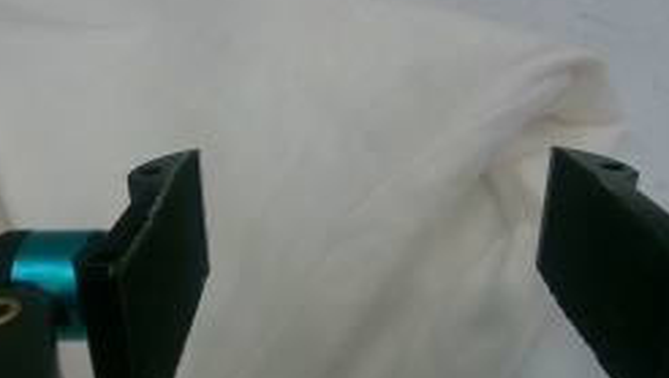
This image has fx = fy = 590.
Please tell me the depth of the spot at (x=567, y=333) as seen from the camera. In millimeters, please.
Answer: 136 millimeters
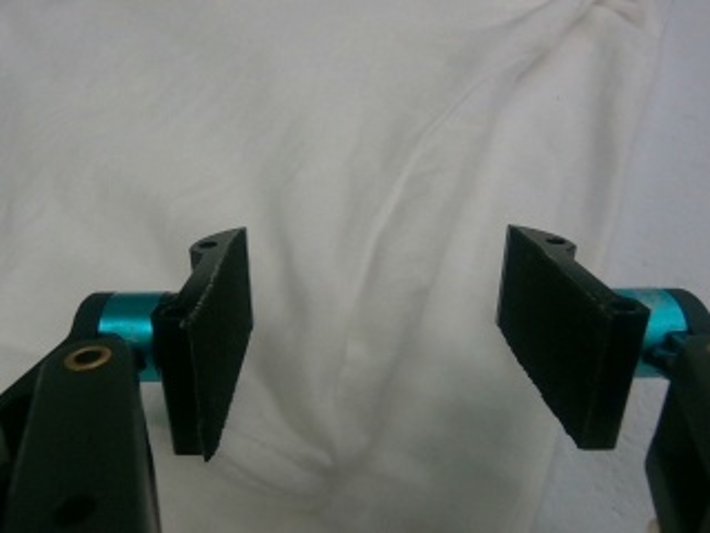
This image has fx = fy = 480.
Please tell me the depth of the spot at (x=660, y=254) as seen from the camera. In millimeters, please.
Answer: 144 millimeters
